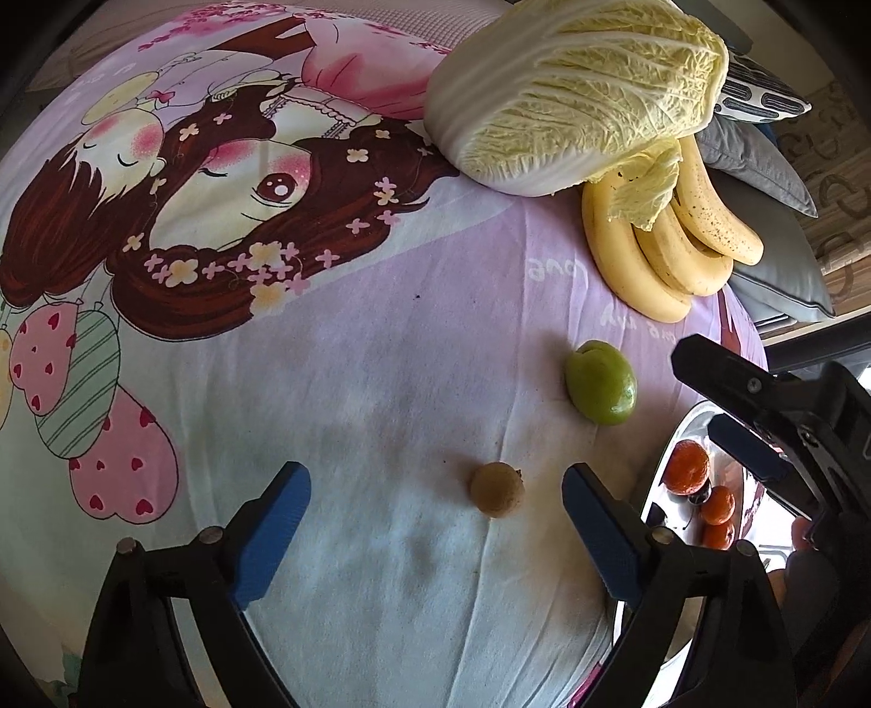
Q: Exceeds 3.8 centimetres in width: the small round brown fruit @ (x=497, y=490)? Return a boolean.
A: false
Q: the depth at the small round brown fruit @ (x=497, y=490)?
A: 13.6 centimetres
